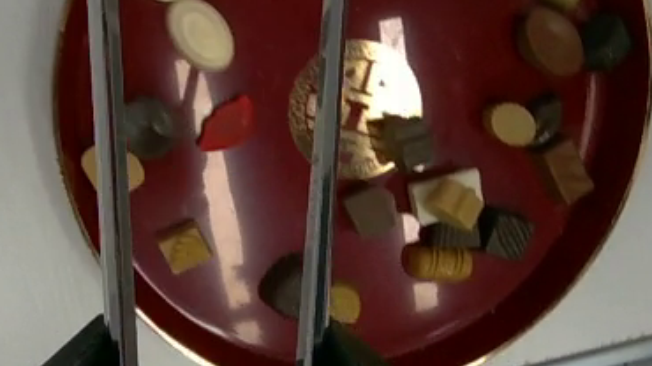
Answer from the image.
What's the depth of the red plate in this frame? Measure in centimeters. No need to be exact.
35 centimeters.
check: width of the chocolate at (607, 39) < 1 centimeter?
No.
Guess how far the gold emblem at (379, 81) is from the lens. Measure in centimeters. No need to be exact.
36 centimeters.
